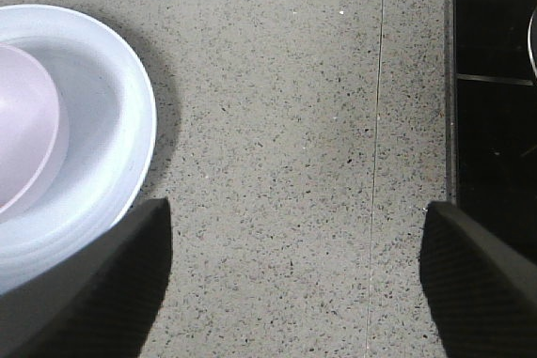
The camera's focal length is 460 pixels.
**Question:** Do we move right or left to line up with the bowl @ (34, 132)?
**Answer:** Left.

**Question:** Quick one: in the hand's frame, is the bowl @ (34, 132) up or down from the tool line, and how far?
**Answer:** Down: 6.4 cm.

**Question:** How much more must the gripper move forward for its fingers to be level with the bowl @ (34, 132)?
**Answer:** 22.5 cm.

